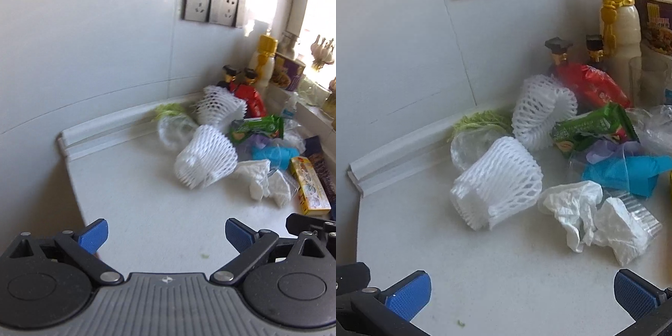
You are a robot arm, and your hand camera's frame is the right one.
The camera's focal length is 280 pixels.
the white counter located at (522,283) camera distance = 0.273 m
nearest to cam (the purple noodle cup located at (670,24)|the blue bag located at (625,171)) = the blue bag
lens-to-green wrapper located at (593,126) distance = 0.315 m
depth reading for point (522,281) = 0.276 m
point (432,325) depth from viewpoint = 0.256 m
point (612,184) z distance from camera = 0.294 m
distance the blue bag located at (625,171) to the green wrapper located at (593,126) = 0.065 m
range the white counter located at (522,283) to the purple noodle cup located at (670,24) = 0.433 m
